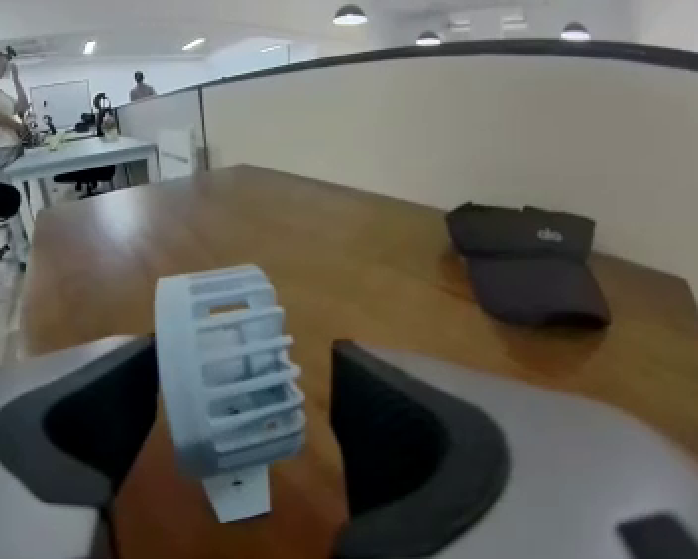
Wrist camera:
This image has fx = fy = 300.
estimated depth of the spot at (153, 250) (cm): 34.2
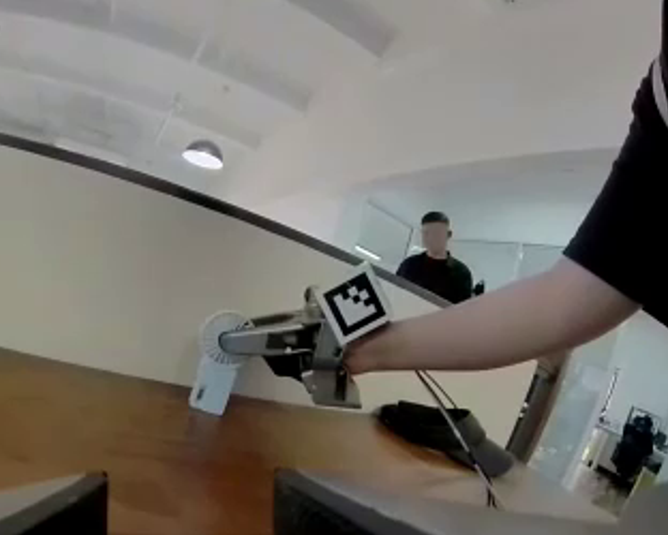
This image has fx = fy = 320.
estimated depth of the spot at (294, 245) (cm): 49.6
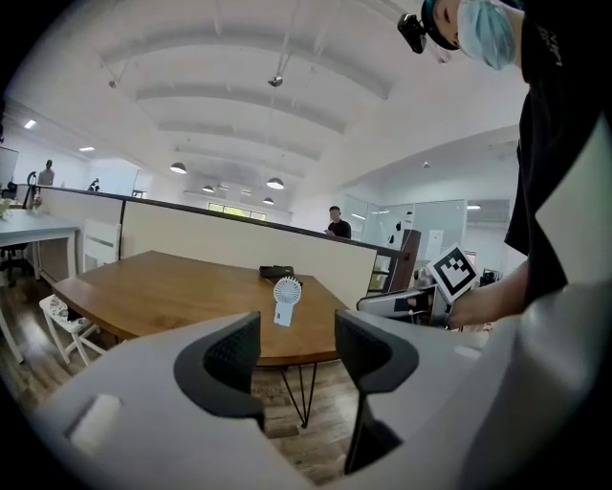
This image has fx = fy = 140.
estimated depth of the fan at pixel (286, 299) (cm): 36.1
